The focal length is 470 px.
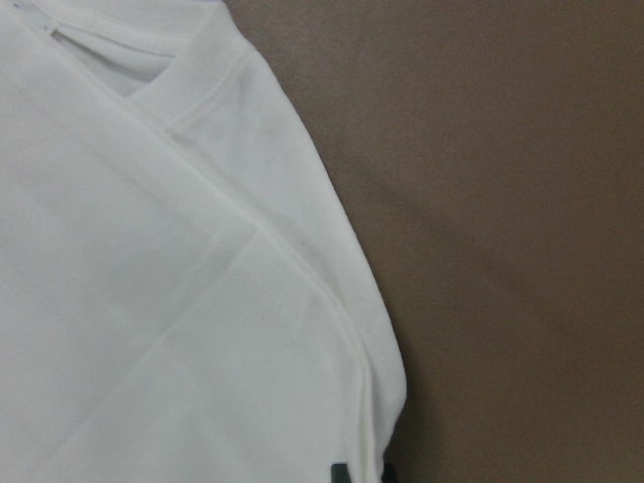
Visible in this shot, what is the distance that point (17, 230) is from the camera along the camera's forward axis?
8.13 inches

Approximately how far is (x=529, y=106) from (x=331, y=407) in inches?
5.38

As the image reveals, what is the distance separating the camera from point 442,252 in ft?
0.580

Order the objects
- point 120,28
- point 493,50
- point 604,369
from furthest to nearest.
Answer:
point 120,28 → point 493,50 → point 604,369

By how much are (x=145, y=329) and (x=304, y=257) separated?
0.073 m

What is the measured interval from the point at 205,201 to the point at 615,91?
0.164 m

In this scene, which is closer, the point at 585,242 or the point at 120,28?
the point at 585,242

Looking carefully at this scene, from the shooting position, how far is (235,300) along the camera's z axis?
186 mm

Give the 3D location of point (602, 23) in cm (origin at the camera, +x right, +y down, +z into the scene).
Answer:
(10.7, -8.3, 17.7)

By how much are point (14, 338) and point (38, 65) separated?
0.124 meters

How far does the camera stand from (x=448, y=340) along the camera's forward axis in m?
0.173

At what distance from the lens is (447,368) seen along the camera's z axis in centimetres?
17.1

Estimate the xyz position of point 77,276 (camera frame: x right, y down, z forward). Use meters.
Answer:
(-0.105, 0.016, 0.199)

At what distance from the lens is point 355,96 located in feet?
0.623

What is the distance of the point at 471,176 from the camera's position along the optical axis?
0.586 ft

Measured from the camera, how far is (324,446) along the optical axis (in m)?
0.172

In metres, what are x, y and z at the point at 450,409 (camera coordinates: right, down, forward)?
(0.046, 0.062, 0.170)

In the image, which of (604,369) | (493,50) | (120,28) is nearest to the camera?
(604,369)

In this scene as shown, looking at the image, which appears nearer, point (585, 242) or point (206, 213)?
point (585, 242)

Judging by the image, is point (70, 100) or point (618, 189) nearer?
point (618, 189)

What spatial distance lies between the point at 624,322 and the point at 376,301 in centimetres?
8.7

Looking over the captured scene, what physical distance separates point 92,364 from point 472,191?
0.555ft

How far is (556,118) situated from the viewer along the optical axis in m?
0.176
